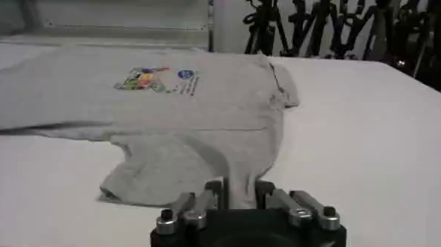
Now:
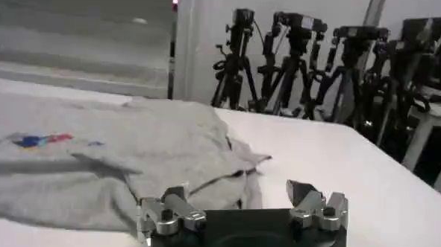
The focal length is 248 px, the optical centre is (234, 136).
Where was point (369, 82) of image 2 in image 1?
[404, 20]
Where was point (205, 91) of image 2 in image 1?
[237, 47]
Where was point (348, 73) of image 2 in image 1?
[380, 13]
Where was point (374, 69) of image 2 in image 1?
[409, 5]
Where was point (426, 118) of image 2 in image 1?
out of view
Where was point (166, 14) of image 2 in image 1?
out of view
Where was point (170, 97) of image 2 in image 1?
[211, 52]
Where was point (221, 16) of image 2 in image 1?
out of view
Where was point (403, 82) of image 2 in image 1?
out of view
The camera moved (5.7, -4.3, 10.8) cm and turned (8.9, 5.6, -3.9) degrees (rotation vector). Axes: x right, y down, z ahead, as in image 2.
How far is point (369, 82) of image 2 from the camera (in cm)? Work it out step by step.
Match in image 1: (404, 20)
Lens distortion: small
Corrected for the turn = (404, 20) rotated by (-8.9, -5.6, 3.9) degrees = (368, 79)
Parallax in y = 79 - 82 = -3 px, too small to triangulate
Depth ≈ 104.0 cm
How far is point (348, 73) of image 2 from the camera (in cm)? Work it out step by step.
Match in image 1: (380, 13)
Lens distortion: small
Corrected for the turn = (380, 13) rotated by (-8.9, -5.6, 3.9) degrees = (348, 71)
Parallax in y = 71 - 73 = -2 px, too small to triangulate
Depth ≈ 113.0 cm
